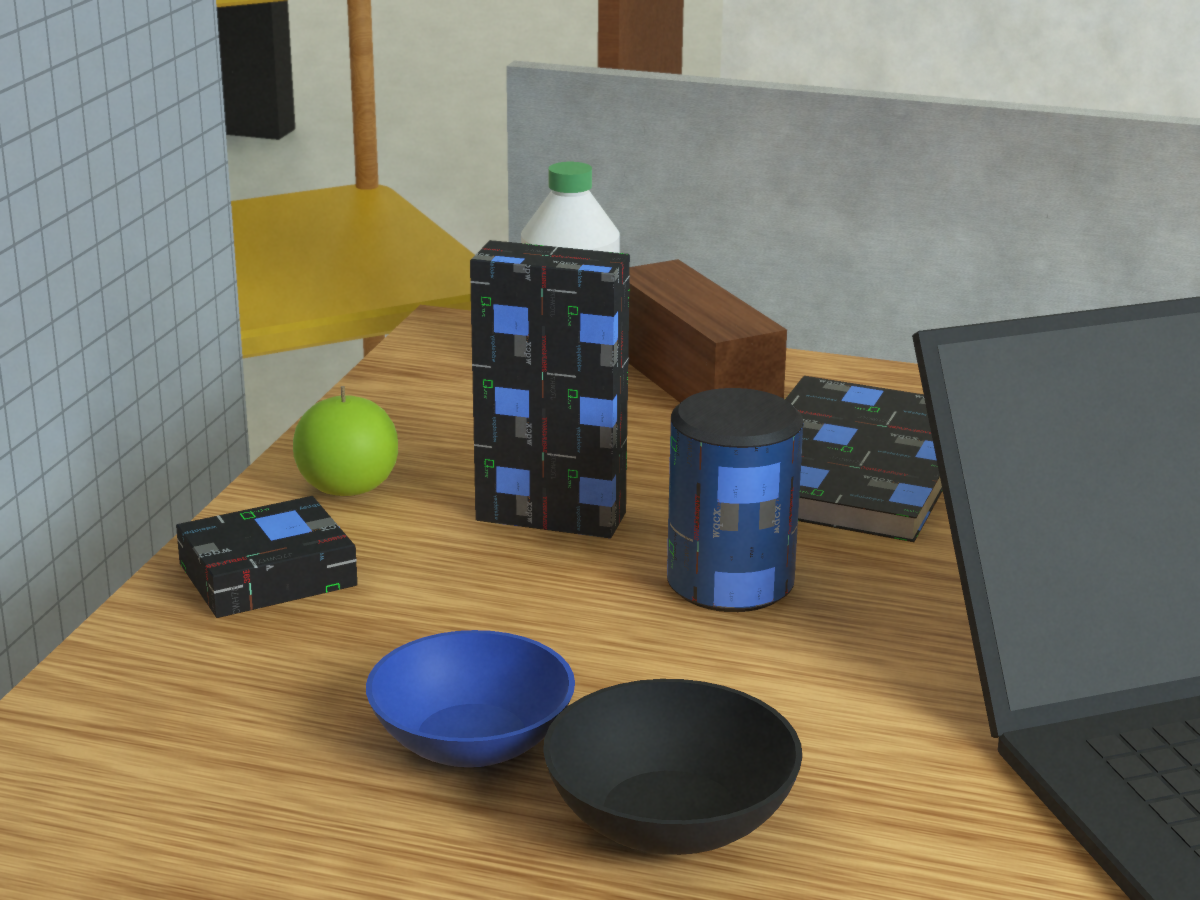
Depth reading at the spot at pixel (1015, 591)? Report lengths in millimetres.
1024 millimeters
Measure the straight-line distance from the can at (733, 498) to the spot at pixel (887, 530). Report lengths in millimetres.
158 millimeters
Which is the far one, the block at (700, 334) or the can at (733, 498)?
The block
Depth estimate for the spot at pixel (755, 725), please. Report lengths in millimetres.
982 millimeters
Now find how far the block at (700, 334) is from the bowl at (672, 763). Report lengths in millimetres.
435 millimeters
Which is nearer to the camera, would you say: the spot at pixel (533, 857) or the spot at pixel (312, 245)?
The spot at pixel (533, 857)
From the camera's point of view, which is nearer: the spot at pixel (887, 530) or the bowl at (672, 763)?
The bowl at (672, 763)
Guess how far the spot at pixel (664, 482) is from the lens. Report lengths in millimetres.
1291 millimeters
